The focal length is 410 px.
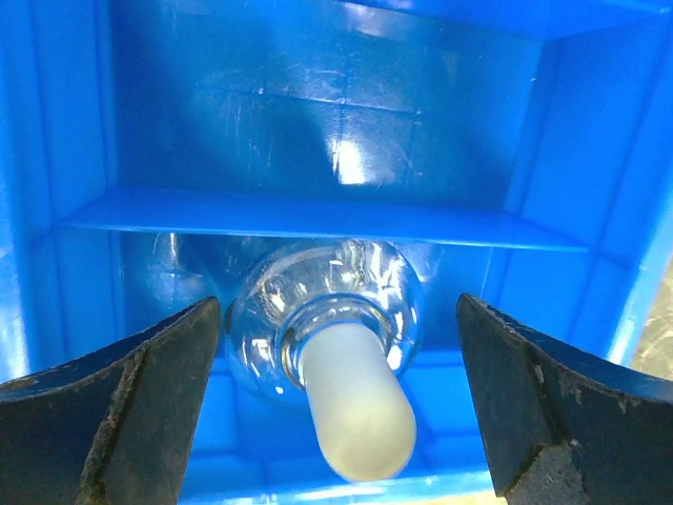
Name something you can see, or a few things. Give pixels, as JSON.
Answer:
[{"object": "glass flask", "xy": [352, 400]}]

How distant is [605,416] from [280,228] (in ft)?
0.32

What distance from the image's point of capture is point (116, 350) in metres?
0.10

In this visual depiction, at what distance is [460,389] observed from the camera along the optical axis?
0.20 metres

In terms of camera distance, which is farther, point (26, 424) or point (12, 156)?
point (12, 156)

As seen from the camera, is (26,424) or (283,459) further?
(283,459)

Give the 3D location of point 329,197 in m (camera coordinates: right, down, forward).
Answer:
(-0.006, -0.025, 0.185)

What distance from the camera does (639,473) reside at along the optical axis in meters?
0.06

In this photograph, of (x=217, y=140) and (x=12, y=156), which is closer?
(x=12, y=156)

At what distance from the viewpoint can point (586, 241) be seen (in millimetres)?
158

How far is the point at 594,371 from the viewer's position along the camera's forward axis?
79 millimetres

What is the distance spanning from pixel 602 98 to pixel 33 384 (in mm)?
191

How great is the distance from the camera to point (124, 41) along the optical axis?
0.478ft

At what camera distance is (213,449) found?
0.15 m

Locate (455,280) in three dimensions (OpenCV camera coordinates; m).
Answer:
(0.059, 0.014, 0.216)

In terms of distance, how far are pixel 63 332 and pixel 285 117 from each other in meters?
0.11

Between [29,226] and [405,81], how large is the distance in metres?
0.14

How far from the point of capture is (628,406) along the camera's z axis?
0.06 meters
